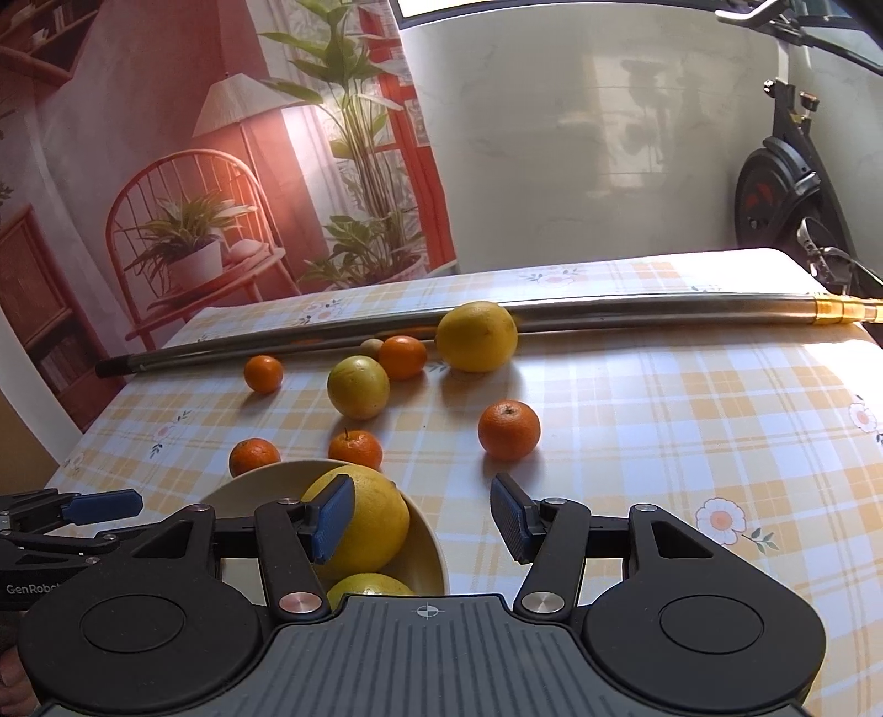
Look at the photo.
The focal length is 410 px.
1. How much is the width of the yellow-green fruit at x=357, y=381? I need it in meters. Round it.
That'd be about 0.05 meters.
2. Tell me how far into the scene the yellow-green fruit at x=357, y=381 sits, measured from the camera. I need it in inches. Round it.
Depth: 11 inches.
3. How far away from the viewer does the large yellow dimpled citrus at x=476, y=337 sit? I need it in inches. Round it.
That's 11 inches.
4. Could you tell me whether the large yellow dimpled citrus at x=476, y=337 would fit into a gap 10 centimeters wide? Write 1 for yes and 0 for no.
1
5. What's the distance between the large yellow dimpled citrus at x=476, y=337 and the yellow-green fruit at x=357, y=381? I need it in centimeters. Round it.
They're about 9 centimeters apart.
